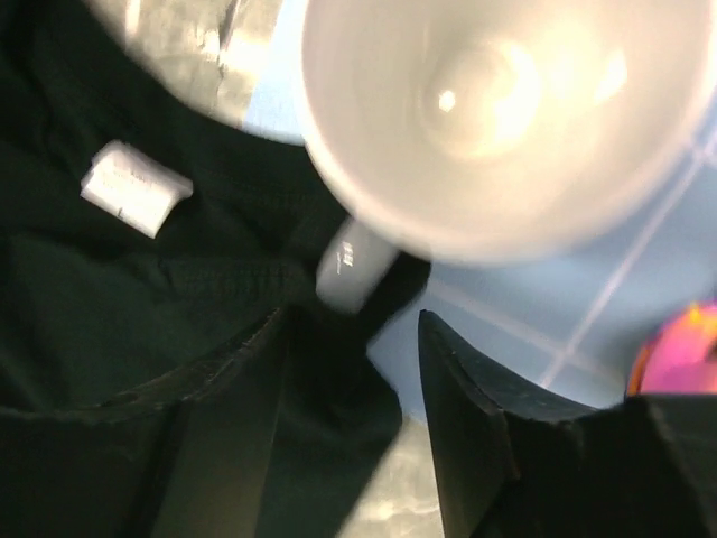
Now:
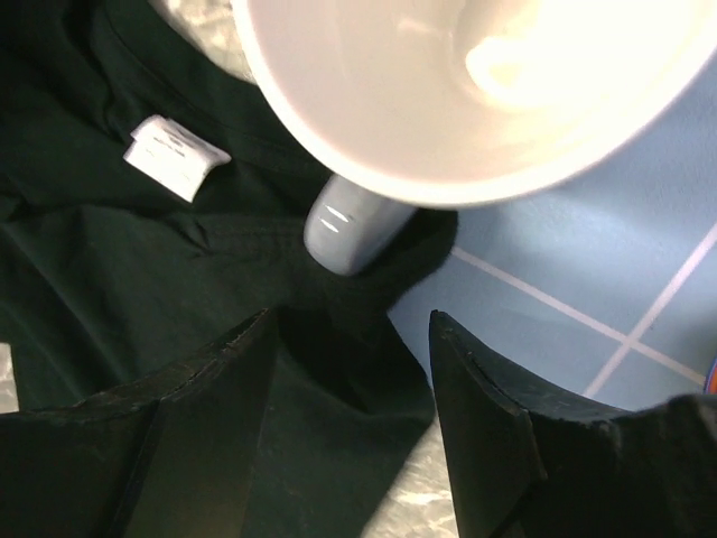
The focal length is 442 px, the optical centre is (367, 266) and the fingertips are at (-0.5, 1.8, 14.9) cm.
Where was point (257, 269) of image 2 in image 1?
[231, 309]
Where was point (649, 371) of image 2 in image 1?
[582, 379]
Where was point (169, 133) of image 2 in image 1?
[131, 164]
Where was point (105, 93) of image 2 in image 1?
[45, 118]
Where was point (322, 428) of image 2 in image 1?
[293, 452]
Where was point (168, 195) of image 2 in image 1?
[124, 227]
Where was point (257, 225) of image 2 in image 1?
[235, 267]
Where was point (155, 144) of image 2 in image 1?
[115, 174]
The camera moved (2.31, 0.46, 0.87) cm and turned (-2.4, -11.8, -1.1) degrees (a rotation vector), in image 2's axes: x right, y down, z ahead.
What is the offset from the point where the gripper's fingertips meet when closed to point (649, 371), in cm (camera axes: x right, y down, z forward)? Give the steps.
Same point in image 1: (582, 379)
Lens distortion: small
Corrected for the turn = (582, 379) rotated by (2.4, 11.8, 1.1) degrees = (703, 379)
Parallax in x = 703 - 649 = 54 px
Pixels from centre = 703 - 367 = 336 px
Depth = (focal length * move right - pixels from centre * move ahead) / parallax = (442 * 2.31 - 336 * 0.87) / 54 = (1021.02 - 292.32) / 54 = 728.7 / 54 = 13.5 cm
Right of the camera = (x - centre x) * depth / focal length = (649 - 367) * 13.5 / 442 = 8.6 cm
Down from the camera = (y - centre y) * depth / focal length = (371 - 266) * 13.5 / 442 = 3.2 cm
Offset = (right, down, depth) - fingertips = (8.6, 3.2, 13.5) - (-0.5, 1.8, 14.9) = (9.1, 1.4, -1.4) cm
Between the fingers? no
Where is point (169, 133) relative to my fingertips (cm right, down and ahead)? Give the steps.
Same point in image 1: (131, 164)
Lens distortion: small
Corrected for the turn = (131, 164) rotated by (2.4, 11.8, 1.1) degrees = (238, 150)
Parallax in x = 238 - 169 = 69 px
Pixels from centre = 238 - 367 = -129 px
Depth = (focal length * move right - pixels from centre * move ahead) / parallax = (442 * 2.31 - (-129) * 0.87) / 69 = (1021.02 - (-112.23)) / 69 = 1133.25 / 69 = 16.4 cm
Right of the camera = (x - centre x) * depth / focal length = (169 - 367) * 16.4 / 442 = -7.3 cm
Down from the camera = (y - centre y) * depth / focal length = (133 - 266) * 16.4 / 442 = -4.9 cm
Offset = (right, down, depth) - fingertips = (-7.3, -4.9, 16.4) - (-0.5, 1.8, 14.9) = (-6.8, -6.7, 1.5) cm
Between the fingers? no
